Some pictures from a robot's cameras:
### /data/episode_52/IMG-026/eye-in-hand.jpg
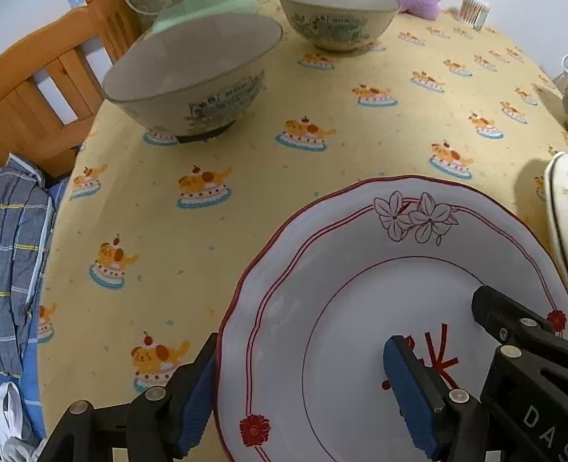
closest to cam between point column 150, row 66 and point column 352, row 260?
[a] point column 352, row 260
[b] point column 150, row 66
[a] point column 352, row 260

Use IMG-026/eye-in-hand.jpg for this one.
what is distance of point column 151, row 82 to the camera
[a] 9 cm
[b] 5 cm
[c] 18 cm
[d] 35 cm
[c] 18 cm

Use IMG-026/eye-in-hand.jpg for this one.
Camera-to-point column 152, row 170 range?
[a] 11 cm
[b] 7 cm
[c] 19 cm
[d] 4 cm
[c] 19 cm

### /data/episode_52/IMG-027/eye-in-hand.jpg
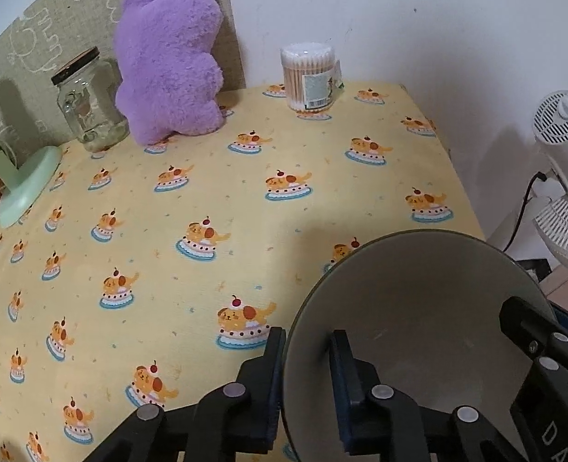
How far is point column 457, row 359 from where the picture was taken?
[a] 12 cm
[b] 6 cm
[a] 12 cm

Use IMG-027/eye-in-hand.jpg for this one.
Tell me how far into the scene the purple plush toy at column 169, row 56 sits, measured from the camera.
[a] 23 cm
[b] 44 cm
[a] 23 cm

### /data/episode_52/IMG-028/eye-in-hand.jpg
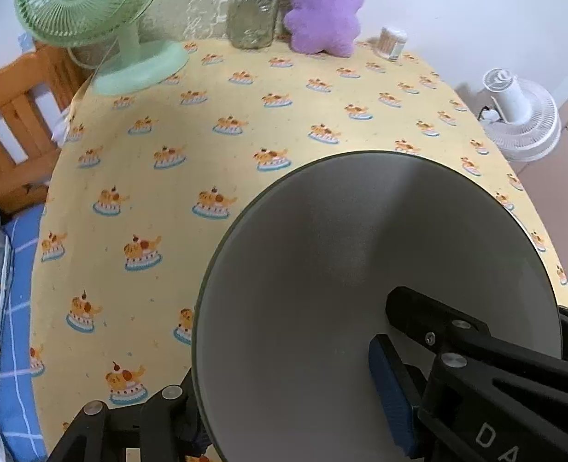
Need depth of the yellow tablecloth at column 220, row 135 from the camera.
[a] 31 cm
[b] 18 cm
[a] 31 cm

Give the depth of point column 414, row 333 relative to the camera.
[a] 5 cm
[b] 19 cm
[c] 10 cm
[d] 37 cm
[c] 10 cm

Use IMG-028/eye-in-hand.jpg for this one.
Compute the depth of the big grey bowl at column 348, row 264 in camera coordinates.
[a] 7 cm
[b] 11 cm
[b] 11 cm

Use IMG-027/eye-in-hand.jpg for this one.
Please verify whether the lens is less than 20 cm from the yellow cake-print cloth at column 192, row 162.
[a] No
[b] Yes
[a] No

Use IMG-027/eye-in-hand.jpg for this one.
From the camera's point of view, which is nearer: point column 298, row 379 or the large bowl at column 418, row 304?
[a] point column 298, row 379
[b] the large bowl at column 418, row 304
[a] point column 298, row 379

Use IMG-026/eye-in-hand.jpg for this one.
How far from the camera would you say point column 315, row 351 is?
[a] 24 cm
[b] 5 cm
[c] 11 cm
[c] 11 cm

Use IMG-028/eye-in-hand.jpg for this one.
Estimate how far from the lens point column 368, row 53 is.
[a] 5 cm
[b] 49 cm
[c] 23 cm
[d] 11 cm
[b] 49 cm

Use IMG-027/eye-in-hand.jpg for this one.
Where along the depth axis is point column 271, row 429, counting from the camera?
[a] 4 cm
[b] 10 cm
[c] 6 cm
[c] 6 cm

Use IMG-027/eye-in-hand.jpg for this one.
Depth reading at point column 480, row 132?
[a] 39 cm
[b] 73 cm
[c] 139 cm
[a] 39 cm

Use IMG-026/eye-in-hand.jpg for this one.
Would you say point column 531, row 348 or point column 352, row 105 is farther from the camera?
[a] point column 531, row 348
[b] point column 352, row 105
[b] point column 352, row 105

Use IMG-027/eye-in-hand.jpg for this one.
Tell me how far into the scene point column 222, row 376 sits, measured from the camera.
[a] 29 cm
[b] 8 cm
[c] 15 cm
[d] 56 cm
[c] 15 cm

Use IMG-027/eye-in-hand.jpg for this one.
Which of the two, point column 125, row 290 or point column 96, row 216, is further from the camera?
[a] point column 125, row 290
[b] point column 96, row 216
[b] point column 96, row 216

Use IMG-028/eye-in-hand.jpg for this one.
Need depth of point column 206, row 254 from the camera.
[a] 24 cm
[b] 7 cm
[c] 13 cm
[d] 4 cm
[a] 24 cm

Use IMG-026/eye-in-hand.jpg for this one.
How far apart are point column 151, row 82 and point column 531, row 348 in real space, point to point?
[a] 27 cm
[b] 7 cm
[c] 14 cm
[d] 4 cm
[a] 27 cm

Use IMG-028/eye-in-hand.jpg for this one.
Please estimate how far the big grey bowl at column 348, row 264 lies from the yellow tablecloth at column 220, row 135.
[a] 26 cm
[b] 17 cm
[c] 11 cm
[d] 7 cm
[a] 26 cm

